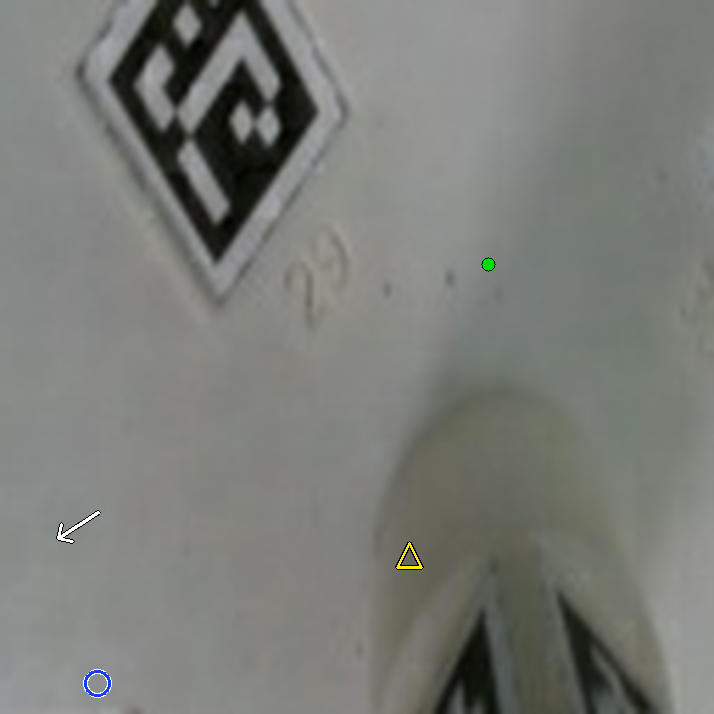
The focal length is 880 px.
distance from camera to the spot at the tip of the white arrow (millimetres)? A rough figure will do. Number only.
139

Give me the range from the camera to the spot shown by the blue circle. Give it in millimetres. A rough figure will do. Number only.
145

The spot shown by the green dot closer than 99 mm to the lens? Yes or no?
no

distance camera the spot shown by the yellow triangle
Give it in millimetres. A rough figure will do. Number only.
126

